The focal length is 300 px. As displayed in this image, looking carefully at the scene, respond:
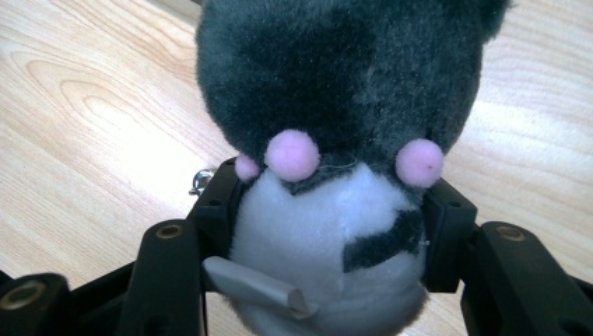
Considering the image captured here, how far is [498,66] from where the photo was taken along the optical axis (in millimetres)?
171

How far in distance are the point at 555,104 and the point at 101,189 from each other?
0.284 meters

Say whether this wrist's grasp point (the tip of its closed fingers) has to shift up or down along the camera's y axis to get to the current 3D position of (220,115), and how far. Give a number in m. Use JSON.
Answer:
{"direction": "up", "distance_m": 0.021}

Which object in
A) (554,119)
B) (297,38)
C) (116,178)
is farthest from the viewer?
(116,178)

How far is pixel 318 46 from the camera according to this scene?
0.061 metres

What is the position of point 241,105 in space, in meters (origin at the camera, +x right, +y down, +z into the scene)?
(-0.012, -0.014, 0.070)

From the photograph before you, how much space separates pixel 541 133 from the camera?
16.9cm

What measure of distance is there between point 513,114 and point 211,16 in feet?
0.579

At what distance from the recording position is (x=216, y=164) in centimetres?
19.4

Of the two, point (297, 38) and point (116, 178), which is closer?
point (297, 38)

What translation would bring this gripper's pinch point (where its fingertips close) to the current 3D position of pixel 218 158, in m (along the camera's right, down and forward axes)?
(-0.058, -0.015, 0.082)

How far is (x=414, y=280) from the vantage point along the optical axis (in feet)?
0.256

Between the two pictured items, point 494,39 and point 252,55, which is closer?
point 252,55

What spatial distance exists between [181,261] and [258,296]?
0.018 meters

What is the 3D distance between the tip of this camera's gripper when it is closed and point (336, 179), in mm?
42

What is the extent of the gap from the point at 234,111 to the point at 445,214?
59 millimetres

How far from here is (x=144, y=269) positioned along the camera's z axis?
0.060 meters

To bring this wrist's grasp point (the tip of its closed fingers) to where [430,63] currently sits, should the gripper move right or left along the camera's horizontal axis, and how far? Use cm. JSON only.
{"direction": "right", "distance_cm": 1.9}

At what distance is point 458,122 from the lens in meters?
0.073

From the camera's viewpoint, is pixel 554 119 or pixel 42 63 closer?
pixel 554 119

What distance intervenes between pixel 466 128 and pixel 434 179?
0.123m

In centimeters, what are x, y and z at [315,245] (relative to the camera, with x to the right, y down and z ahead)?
(0.5, 1.8, 7.0)

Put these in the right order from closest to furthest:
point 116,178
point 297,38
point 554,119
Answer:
point 297,38 → point 554,119 → point 116,178

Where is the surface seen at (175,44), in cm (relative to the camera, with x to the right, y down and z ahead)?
(-7.7, -8.1, 19.6)

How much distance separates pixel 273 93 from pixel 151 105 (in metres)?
0.162

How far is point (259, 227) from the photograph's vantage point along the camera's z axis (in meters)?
0.076

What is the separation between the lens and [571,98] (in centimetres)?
16.7
